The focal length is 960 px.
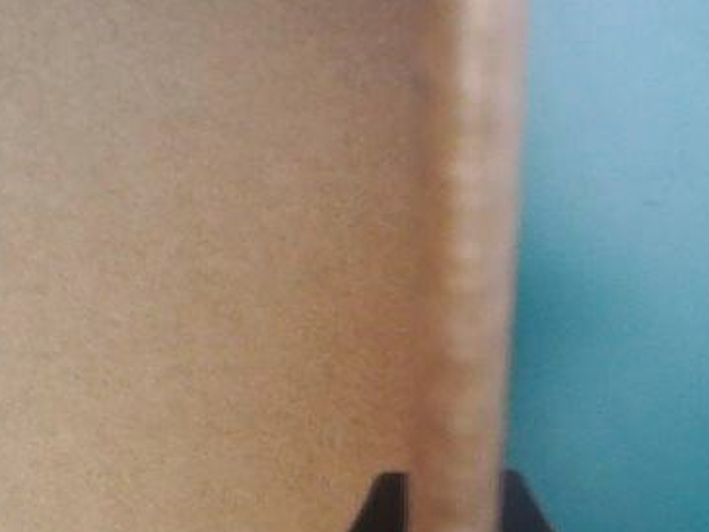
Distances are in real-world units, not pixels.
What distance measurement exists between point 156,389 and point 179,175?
0.125 ft

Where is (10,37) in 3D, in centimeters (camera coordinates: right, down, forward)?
(-5.3, -3.6, 15.8)

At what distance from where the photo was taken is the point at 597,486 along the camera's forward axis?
19.6 centimetres

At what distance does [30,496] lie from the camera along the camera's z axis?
180mm

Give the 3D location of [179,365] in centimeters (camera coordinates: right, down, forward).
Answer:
(-3.0, 1.7, 16.9)

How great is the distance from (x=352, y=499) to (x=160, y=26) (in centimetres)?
8.6

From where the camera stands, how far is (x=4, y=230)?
167mm

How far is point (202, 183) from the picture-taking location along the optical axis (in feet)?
0.527

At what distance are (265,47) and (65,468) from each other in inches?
3.29

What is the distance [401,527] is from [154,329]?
0.260 feet

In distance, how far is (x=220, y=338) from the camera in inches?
6.57

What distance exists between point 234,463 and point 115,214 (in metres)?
0.048

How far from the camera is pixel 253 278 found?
16.4 centimetres

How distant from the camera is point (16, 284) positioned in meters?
0.169

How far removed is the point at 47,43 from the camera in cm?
15.7

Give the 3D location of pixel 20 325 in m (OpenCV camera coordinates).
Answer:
(-0.057, 0.010, 0.171)

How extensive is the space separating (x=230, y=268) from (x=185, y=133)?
23 millimetres

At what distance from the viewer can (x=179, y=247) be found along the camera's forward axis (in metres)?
0.164
